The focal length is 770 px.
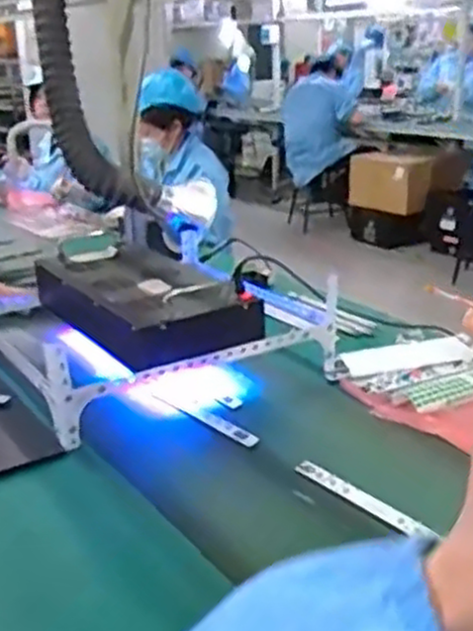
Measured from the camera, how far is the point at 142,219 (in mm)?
1657

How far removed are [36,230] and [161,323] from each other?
4.512ft

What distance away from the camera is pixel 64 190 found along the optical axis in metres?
2.49

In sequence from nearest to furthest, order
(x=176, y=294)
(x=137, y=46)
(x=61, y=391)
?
(x=61, y=391) < (x=176, y=294) < (x=137, y=46)

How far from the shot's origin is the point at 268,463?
129.2 centimetres

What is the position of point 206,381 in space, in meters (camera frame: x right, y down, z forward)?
(-0.047, 0.104, 1.196)

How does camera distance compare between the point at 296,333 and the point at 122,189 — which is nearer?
the point at 296,333

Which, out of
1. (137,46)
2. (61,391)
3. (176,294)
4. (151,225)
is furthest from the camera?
(151,225)

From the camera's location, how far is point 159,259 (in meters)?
1.48

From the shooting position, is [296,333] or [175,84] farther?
[175,84]

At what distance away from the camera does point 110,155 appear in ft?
5.46

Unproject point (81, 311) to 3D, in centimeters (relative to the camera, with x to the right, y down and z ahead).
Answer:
(-27.7, -0.6, 136.8)

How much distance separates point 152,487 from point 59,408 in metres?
0.24

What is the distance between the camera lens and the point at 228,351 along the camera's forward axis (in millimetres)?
1214

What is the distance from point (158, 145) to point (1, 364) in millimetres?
1066

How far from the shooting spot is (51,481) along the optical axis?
1.07 meters

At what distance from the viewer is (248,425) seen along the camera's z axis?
1265 millimetres

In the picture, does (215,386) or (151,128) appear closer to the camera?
(215,386)

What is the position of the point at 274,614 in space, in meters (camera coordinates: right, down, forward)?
(0.013, 0.104, 0.261)

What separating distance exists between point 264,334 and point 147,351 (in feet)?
0.66

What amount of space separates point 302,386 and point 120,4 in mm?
860

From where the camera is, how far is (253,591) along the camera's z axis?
276 millimetres

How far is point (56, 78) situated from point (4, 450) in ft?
3.01
